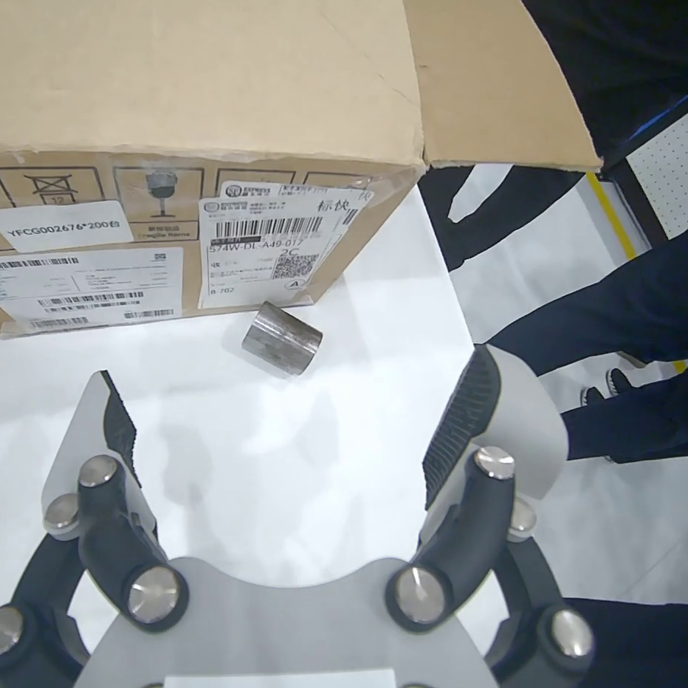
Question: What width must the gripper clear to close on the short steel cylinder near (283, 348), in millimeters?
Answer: Measured across, the short steel cylinder near (283, 348) comes to 48 millimetres.

